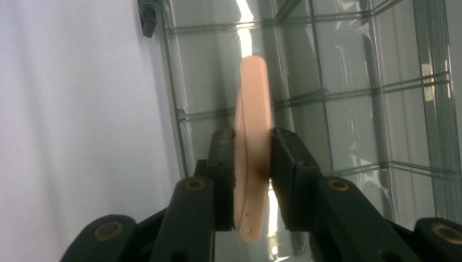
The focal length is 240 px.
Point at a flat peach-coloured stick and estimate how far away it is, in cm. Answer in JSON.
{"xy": [251, 142], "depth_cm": 8.5}
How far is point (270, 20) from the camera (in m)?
0.14
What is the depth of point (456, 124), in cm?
11.6
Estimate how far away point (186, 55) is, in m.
0.13
